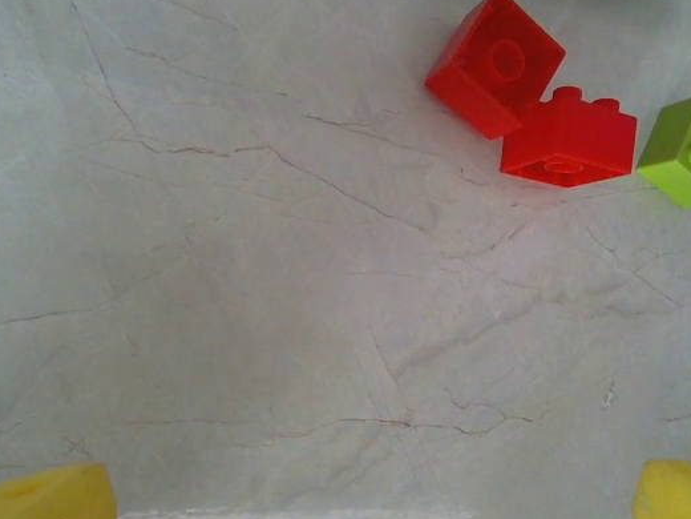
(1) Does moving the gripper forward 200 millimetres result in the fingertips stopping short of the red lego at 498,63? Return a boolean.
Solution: false
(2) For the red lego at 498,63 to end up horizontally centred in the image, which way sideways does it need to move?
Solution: left
